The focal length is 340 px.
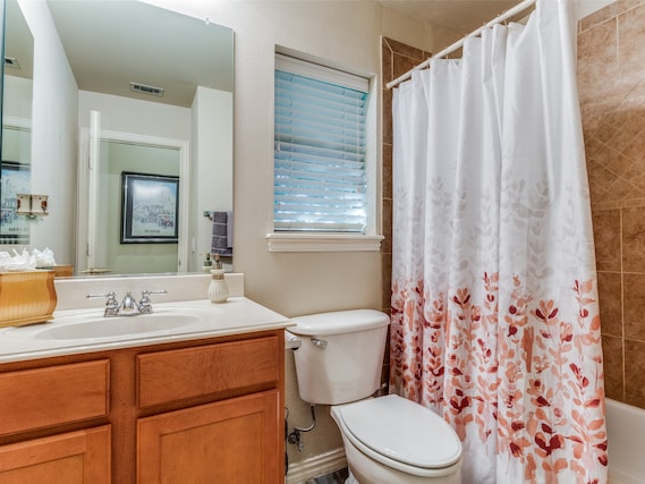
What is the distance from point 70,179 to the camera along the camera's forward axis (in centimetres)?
125

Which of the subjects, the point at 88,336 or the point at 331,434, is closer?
the point at 88,336

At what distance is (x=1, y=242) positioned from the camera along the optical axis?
1110 millimetres

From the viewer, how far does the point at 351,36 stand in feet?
5.72

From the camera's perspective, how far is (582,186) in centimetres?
101

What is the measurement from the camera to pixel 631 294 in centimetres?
146

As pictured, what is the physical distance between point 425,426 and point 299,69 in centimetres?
169

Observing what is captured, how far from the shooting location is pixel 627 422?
1.41m

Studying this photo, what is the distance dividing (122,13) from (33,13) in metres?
0.28

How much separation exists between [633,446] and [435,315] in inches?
37.1

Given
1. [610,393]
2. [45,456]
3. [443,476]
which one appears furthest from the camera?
[610,393]

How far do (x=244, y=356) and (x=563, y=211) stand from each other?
3.57ft

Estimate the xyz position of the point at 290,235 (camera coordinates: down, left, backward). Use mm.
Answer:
(-31, 143, -1538)

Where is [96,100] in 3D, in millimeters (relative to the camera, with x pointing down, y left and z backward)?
(-534, 849, -1288)

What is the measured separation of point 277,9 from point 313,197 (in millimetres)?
877

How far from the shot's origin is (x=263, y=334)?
39.7 inches

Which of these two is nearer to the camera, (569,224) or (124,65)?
(569,224)

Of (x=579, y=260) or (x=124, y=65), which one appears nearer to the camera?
(x=579, y=260)

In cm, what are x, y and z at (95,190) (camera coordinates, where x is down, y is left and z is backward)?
(-19, 85, -128)

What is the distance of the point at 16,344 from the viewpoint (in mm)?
804

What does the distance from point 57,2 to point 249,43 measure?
0.69 metres

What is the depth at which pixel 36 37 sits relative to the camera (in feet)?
3.94

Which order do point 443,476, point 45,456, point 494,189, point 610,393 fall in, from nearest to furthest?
point 45,456 < point 443,476 < point 494,189 < point 610,393
